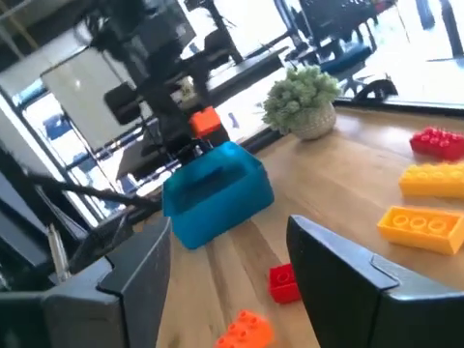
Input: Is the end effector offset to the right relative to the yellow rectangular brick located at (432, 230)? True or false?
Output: False.
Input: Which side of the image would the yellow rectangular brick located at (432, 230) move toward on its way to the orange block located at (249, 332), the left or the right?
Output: Left.
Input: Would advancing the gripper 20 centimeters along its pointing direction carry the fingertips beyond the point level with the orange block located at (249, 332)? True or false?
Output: True.
